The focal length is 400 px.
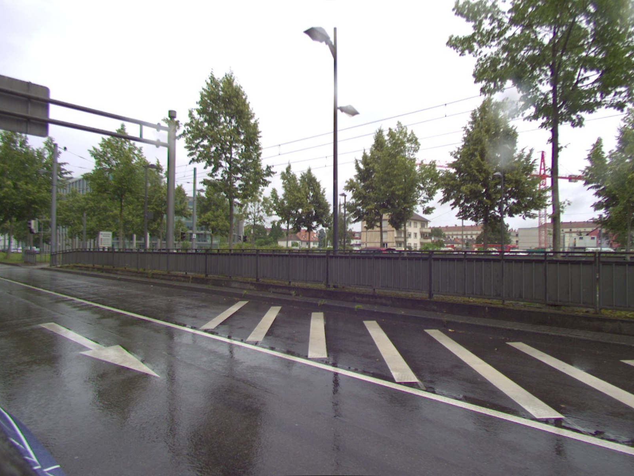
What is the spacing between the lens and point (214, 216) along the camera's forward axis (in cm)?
5719

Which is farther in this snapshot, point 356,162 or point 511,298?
point 356,162

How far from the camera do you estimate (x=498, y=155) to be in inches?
1208

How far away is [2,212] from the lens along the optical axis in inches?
1338

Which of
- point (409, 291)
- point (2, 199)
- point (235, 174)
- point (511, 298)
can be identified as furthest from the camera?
point (2, 199)

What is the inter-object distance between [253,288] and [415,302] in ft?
17.3

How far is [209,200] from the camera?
186 feet

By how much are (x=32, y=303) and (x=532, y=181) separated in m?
30.8

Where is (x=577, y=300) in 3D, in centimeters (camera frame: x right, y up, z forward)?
(414, -96, 611)

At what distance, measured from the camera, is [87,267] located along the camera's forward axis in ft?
73.2

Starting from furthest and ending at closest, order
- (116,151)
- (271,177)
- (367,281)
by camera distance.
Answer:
(116,151), (271,177), (367,281)

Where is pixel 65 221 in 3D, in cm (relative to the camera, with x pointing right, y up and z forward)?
(-3813, 248, 6167)

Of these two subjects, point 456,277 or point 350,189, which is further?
point 350,189

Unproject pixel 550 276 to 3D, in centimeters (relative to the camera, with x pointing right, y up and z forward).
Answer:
(385, -61, 638)

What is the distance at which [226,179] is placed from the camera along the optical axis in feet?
49.6

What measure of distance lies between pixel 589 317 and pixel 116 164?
68.3ft

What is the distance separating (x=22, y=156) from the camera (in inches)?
1306

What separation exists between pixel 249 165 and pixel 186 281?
4616 millimetres

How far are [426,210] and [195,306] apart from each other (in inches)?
497

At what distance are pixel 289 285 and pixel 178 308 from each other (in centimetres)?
642

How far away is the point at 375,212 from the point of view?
36.1 meters

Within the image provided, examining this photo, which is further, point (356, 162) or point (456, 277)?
point (356, 162)

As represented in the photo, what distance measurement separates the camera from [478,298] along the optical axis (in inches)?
282
